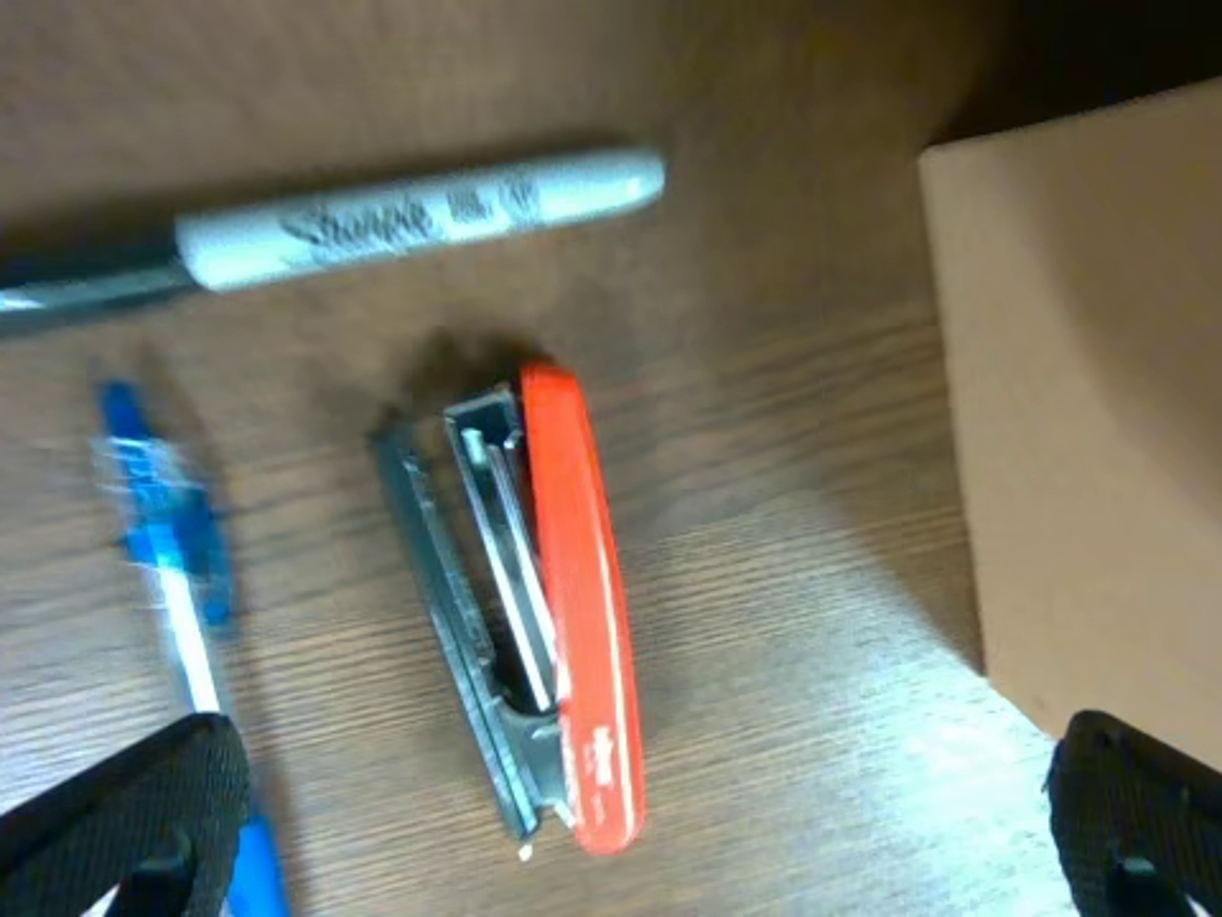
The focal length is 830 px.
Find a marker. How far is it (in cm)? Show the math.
Location: (230, 250)
Endpoints: (266, 205), (281, 278)
Size in pixels = √((281 - 266)² + (278 - 205)²) = 75 px
Real size ≈ 1.3 cm
Depth = focal length · real size / size in pixels = 830 · 1.3 / 75 = 14.4 cm
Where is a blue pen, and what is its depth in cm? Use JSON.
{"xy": [174, 533], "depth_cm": 15.7}
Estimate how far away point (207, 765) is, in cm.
8.7
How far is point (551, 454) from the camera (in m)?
0.16
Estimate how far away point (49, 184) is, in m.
0.14
